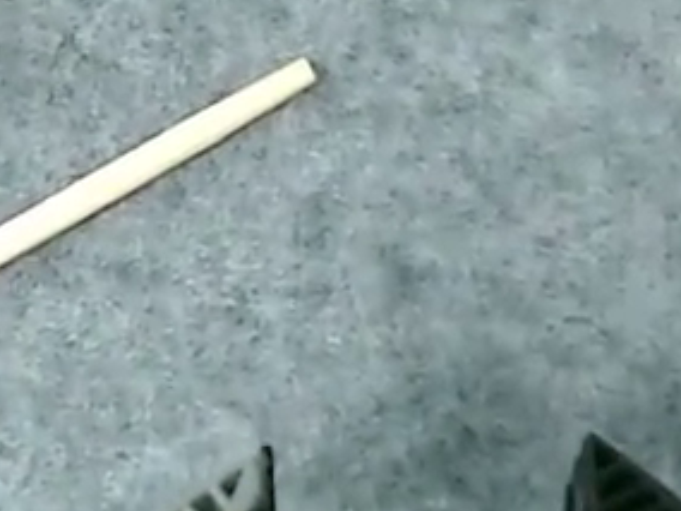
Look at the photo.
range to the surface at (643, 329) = 16.0 cm
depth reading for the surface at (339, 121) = 17.0 cm
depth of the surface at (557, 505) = 15.7 cm
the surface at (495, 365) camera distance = 16.1 cm
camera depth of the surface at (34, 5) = 17.8 cm
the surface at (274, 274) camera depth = 16.7 cm
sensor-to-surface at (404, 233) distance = 16.6 cm
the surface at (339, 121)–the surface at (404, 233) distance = 2.0 cm
